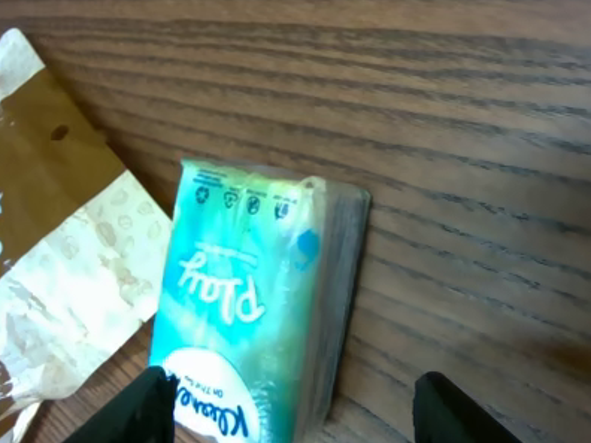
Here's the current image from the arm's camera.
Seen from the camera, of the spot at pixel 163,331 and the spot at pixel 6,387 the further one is the spot at pixel 6,387.
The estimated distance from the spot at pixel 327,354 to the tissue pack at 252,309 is 2.6 centimetres.
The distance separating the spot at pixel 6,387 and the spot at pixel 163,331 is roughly 8.0 centimetres.
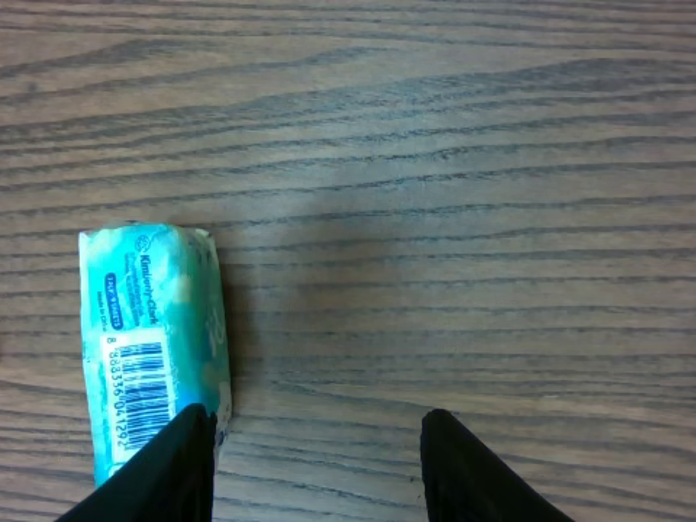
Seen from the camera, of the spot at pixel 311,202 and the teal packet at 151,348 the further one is the spot at pixel 311,202.
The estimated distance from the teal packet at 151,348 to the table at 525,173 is 13.2 centimetres.
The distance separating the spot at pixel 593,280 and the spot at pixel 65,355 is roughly 19.0 centimetres.
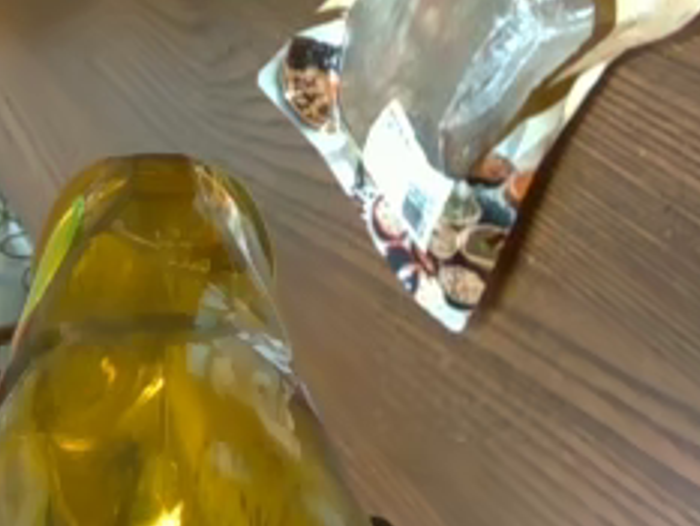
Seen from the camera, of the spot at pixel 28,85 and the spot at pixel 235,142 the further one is the spot at pixel 28,85.
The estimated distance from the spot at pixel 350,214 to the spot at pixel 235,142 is 10.5 centimetres.
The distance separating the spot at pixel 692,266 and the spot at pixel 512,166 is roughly 6.7 centimetres.
